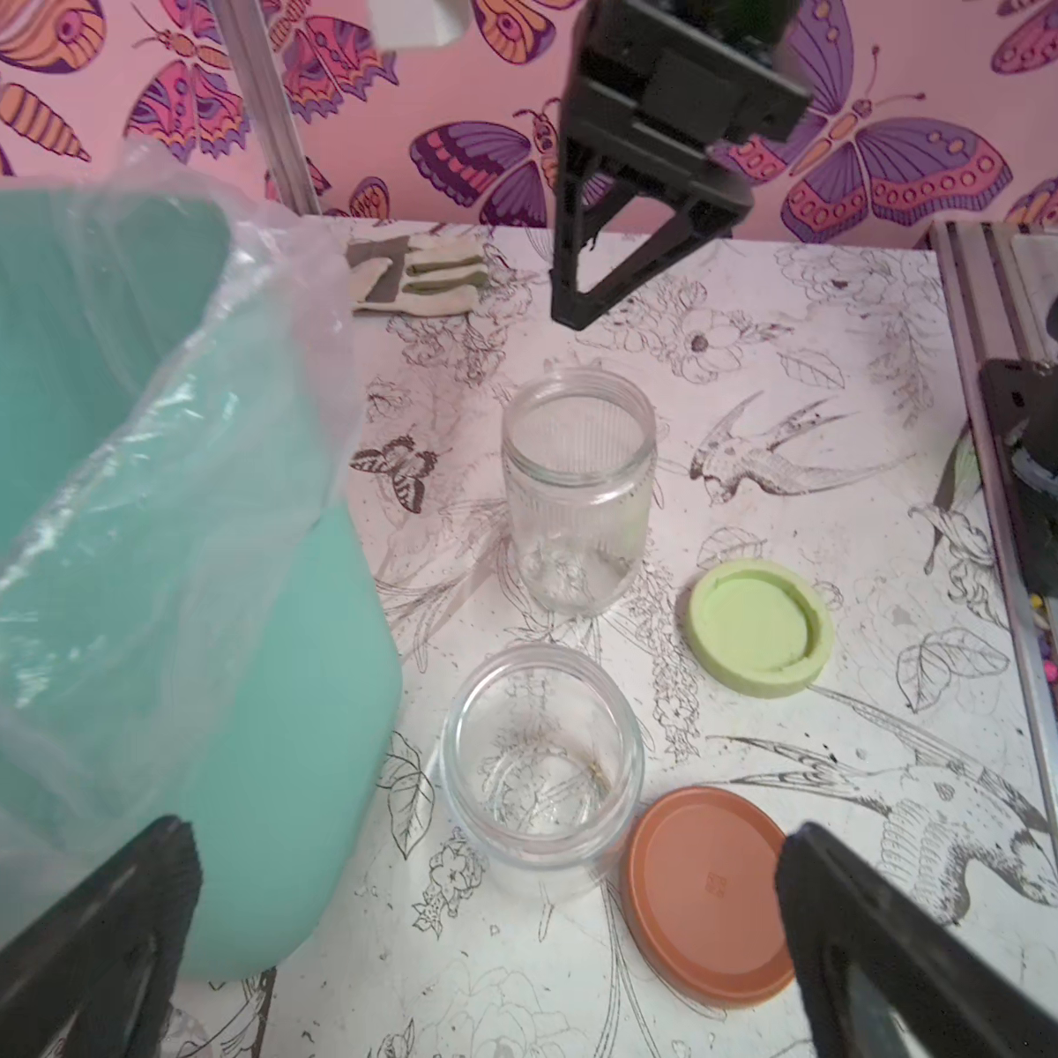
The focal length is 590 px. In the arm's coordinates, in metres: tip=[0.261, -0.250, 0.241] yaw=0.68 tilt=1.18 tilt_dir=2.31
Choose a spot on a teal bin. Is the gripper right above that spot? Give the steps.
Teal bin: pixel (26, 611)
Spot straight below the gripper: (558, 987)
Gap right in the picture ≈ -0.077 m
Gap up in the picture ≈ 0.031 m
Picture right, in the arm's axes = (cos(yaw), sin(yaw)) = (cos(0.68), sin(0.68)) = (0.778, 0.629)
Picture up, in the arm's axes = (-sin(yaw), cos(yaw)) = (-0.629, 0.778)
Move = gap right × picture right + gap up × picture up = -0.077 × (0.778, 0.629) + 0.031 × (-0.629, 0.778) = (-0.079, -0.024) m
Target = tip + move = (0.261, -0.250) + (-0.079, -0.024) = (0.182, -0.274) m
Length of the move = √((-0.079)² + (-0.024)²) = 0.083 m
Lined up (within 0.02 m)? 0.083 ≥ 0.02, so no
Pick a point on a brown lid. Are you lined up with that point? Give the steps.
Brown lid: pixel (703, 846)
Spot straight below the gripper: (558, 987)
Gap right in the picture ≈ 0.072 m
Gap up in the picture ≈ 0.048 m
Picture right, in the arm's axes = (cos(yaw), sin(yaw)) = (cos(0.68), sin(0.68)) = (0.778, 0.629)
Picture up, in the arm's axes = (-sin(yaw), cos(yaw)) = (-0.629, 0.778)
Move = gap right × picture right + gap up × picture up = 0.072 × (0.778, 0.629) + 0.048 × (-0.629, 0.778) = (0.026, 0.083) m
Target = tip + move = (0.261, -0.250) + (0.026, 0.083) = (0.287, -0.167) m
Length of the move = √(0.026² + 0.083²) = 0.087 m
Lined up (within 0.02 m)? 0.087 ≥ 0.02, so no
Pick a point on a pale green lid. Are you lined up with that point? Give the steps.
Pale green lid: pixel (761, 629)
Spot straight below the gripper: (558, 987)
Gap right in the picture ≈ 0.132 m
Gap up in the picture ≈ 0.159 m
Picture right, in the arm's axes = (cos(yaw), sin(yaw)) = (cos(0.68), sin(0.68)) = (0.778, 0.629)
Picture up, in the arm's axes = (-sin(yaw), cos(yaw)) = (-0.629, 0.778)
Move = gap right × picture right + gap up × picture up = 0.132 × (0.778, 0.629) + 0.159 × (-0.629, 0.778) = (0.003, 0.207) m
Target = tip + move = (0.261, -0.250) + (0.003, 0.207) = (0.264, -0.043) m
Length of the move = √(0.003² + 0.207²) = 0.207 m
Lined up (within 0.02 m)? 0.207 ≥ 0.02, so no
